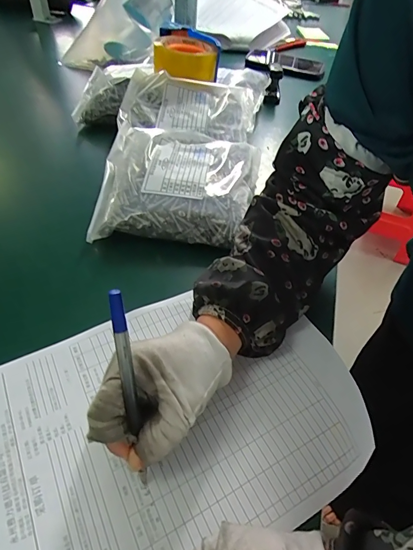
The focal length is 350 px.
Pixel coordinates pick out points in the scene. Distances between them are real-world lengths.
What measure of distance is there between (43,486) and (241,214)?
30.1cm

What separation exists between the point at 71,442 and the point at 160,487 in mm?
73

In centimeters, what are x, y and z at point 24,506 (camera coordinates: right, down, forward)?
(-11.9, 15.2, 23.2)

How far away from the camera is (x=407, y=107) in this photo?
0.733 ft

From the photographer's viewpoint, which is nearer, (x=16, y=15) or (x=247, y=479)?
(x=247, y=479)

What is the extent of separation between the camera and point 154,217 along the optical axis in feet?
1.237

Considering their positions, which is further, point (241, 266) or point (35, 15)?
point (35, 15)

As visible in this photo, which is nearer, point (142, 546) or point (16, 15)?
point (142, 546)

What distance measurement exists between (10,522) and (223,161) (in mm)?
398

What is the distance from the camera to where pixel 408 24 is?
19.8 cm

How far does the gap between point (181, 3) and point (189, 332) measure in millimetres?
855

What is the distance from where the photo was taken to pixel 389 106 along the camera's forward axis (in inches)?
8.94

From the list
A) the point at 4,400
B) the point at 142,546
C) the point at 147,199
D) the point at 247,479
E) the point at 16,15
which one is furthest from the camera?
the point at 16,15

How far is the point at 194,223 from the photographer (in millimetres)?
380

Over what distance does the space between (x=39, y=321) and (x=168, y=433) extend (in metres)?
0.455

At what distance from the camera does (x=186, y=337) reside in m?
0.251

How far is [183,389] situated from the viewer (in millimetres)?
227

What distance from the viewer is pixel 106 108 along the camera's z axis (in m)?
0.547

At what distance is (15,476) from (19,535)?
0.116 ft

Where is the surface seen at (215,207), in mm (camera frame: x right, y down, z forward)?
(10, -74, 387)

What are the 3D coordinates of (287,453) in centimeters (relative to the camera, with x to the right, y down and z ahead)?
(5.9, 13.1, 25.9)

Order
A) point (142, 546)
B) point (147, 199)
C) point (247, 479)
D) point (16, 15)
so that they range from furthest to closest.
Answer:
point (16, 15), point (147, 199), point (247, 479), point (142, 546)

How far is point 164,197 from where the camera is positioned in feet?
1.270
